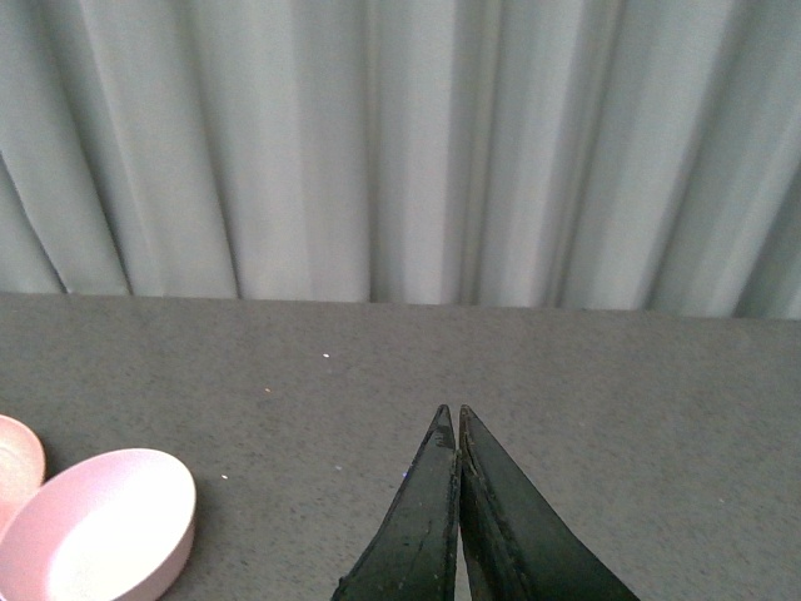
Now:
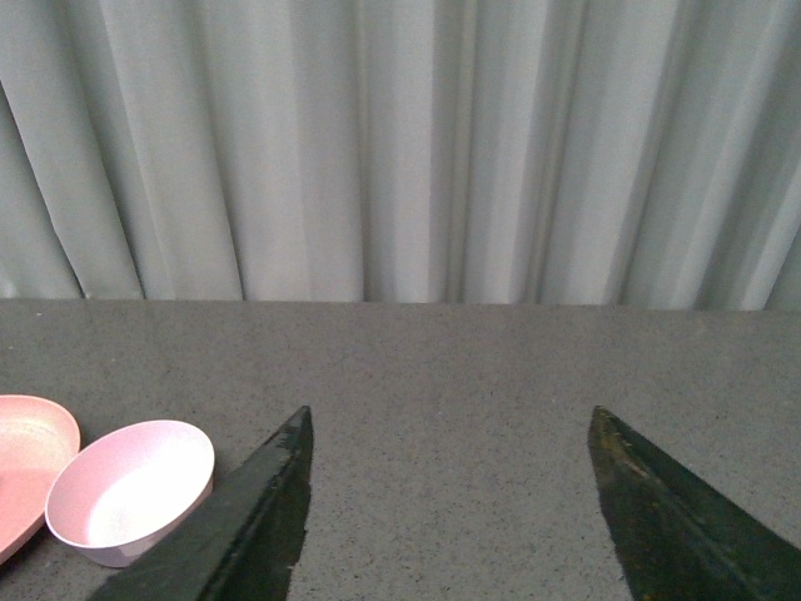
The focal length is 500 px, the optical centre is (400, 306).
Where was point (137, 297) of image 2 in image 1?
[123, 293]
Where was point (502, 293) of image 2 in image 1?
[522, 295]
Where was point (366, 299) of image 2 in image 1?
[372, 299]
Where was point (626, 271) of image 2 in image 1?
[658, 272]
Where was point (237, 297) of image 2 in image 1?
[231, 294]
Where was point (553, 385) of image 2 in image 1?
[581, 405]
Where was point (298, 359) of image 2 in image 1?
[296, 370]
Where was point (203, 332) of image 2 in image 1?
[193, 335]
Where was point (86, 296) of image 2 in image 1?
[68, 290]
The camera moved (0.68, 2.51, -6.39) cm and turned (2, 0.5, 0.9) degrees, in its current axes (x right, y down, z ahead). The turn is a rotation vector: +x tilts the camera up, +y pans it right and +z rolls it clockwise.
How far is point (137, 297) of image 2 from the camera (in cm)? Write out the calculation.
In image 1: (123, 293)
Lens distortion: small
Corrected for the turn = (123, 293) rotated by (-2, -0.5, -0.9) degrees = (117, 315)
Parallax in x = 117 - 137 = -20 px
Pixels from centre = 117 - 400 = -283 px
Depth = (focal length * move right - pixels from centre * move ahead) / parallax = (500 * 0.68 - (-283) * (-6.39)) / (-20) = (340 - 1808.37) / (-20) = -1468.37 / (-20) = 73.4 cm
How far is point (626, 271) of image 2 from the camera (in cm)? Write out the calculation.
In image 1: (658, 272)
Lens distortion: small
Corrected for the turn = (658, 272) rotated by (-2, -0.5, -0.9) degrees = (652, 286)
Parallax in x = 652 - 626 = 26 px
Pixels from centre = 652 - 400 = 252 px
Depth = (focal length * move right - pixels from centre * move ahead) / parallax = (500 * 0.68 - 252 * (-6.39)) / 26 = (340 - (-1610.28)) / 26 = 1950.28 / 26 = 75.0 cm
